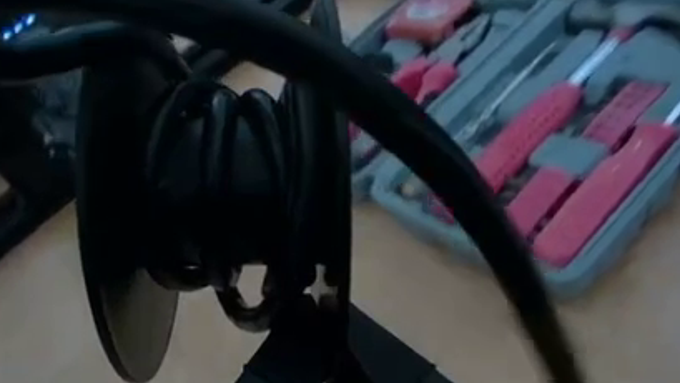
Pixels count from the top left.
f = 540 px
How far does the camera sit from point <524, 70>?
0.35 meters, roughly.
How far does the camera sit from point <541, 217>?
0.26 meters, roughly.
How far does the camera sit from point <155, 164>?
0.10 meters, roughly.
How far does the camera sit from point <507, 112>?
0.32 meters, roughly.
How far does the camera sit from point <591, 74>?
0.32 meters, roughly.
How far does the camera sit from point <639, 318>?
0.23 meters, roughly.
